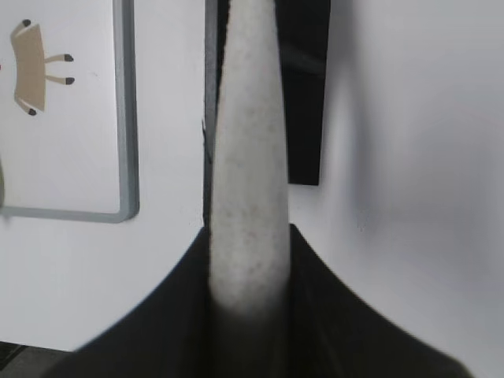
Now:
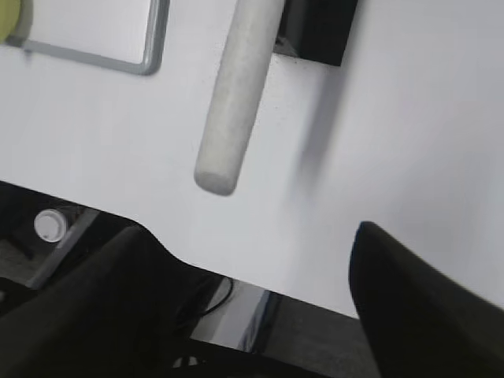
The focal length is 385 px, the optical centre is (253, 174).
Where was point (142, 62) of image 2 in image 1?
[121, 210]
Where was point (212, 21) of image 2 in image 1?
[182, 161]
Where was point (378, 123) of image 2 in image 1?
[368, 232]
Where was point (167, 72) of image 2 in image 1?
[147, 214]
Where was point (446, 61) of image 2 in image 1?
[422, 165]
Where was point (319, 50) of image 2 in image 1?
[293, 174]
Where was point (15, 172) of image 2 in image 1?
[15, 331]
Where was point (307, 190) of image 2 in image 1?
hidden
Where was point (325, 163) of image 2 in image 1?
hidden
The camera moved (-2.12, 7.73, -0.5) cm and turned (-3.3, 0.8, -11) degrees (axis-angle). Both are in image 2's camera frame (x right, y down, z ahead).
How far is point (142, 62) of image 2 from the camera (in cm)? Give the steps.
In image 1: (121, 210)
Lens distortion: small
With the camera's turn undone = (121, 210) rotated by (3.3, -0.8, 11) degrees = (113, 162)
Disparity in y = 162 - 62 = 100 px
Pixels from centre = 162 - 174 = -12 px
Depth = (focal length · move down - pixels from centre · move ahead) / disparity = (385 · 7.73 - (-12) · (-0.5)) / 100 = (2976.05 - 6) / 100 = 2970.05 / 100 = 29.7 cm
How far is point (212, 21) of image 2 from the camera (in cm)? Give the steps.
In image 1: (182, 161)
Lens distortion: small
With the camera's turn undone = (182, 161) rotated by (3.3, -0.8, 11) degrees = (182, 125)
Disparity in y = 125 - 21 = 104 px
Pixels from centre = 125 - 174 = -49 px
Depth = (focal length · move down - pixels from centre · move ahead) / disparity = (385 · 7.73 - (-49) · (-0.5)) / 104 = (2976.05 - 24.5) / 104 = 2951.55 / 104 = 28.4 cm
